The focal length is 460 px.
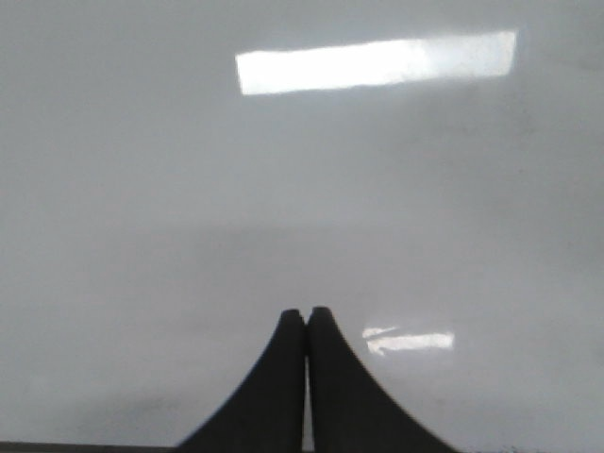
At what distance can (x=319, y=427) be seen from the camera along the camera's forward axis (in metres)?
0.067

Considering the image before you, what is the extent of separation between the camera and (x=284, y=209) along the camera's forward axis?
0.594ft

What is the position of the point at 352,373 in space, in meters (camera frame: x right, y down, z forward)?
(0.008, 0.028, 0.082)

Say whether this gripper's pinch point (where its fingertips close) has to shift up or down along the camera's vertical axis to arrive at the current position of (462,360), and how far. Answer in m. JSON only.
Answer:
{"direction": "down", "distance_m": 0.020}

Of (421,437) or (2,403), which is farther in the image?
(2,403)

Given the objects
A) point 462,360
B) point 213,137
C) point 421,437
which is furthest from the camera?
point 213,137

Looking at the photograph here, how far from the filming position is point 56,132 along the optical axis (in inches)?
7.57

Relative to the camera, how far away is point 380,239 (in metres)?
0.177

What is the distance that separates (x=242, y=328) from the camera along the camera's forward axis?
17.4 cm

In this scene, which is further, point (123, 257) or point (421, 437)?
point (123, 257)

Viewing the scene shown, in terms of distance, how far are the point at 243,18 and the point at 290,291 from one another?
11.6 cm

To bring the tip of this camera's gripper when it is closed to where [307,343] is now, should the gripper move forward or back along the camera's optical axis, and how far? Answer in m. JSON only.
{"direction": "back", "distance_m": 0.023}

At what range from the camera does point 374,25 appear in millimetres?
192

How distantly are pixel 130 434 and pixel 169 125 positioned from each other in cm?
11.8

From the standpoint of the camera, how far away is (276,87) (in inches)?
7.49

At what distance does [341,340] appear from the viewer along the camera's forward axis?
9.4 cm

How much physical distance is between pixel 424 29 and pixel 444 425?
0.499 ft

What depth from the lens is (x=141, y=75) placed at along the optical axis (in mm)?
195

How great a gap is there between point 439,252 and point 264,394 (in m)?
0.115

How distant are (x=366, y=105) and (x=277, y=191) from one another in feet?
0.164

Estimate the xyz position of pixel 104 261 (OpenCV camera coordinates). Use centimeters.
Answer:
(-7.9, 1.8, 18.2)

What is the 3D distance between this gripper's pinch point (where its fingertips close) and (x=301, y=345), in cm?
2.6

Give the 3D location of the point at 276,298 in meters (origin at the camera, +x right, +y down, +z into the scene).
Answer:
(-0.011, 0.031, 0.175)

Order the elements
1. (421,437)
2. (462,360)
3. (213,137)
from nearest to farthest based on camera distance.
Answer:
(421,437), (462,360), (213,137)

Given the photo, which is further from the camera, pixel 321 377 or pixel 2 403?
pixel 2 403

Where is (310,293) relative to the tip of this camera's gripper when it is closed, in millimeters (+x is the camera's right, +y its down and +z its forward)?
(1, -3, 58)

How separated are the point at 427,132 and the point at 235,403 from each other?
13.9 cm
